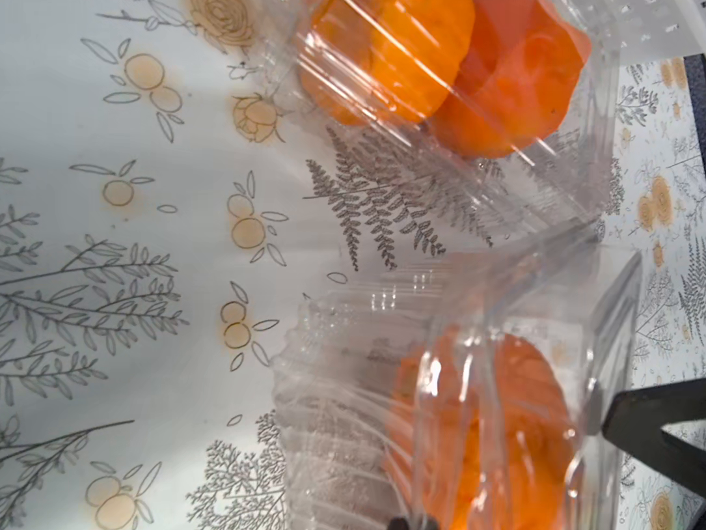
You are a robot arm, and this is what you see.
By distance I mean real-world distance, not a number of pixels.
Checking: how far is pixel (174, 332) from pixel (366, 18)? 0.119 metres.
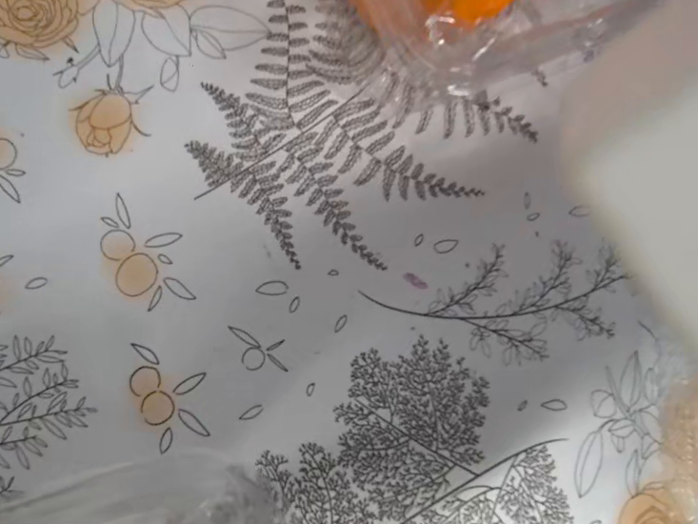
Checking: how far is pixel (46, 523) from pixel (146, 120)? 0.114 metres.
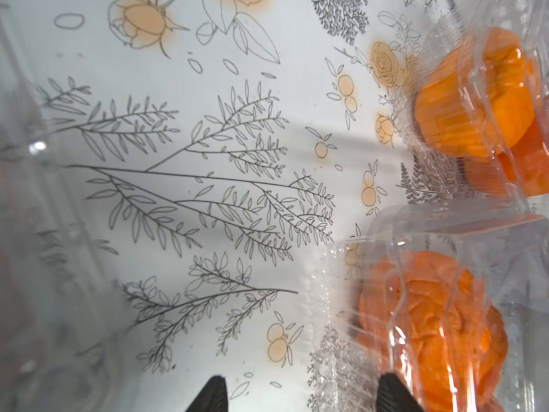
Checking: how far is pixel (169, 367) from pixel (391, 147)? 0.165 metres.
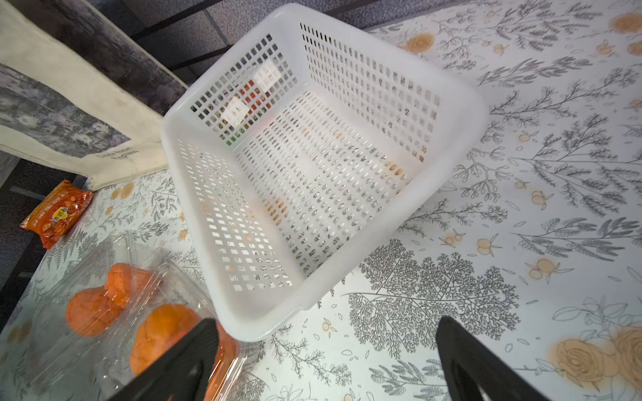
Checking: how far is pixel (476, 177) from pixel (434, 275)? 0.112 metres.
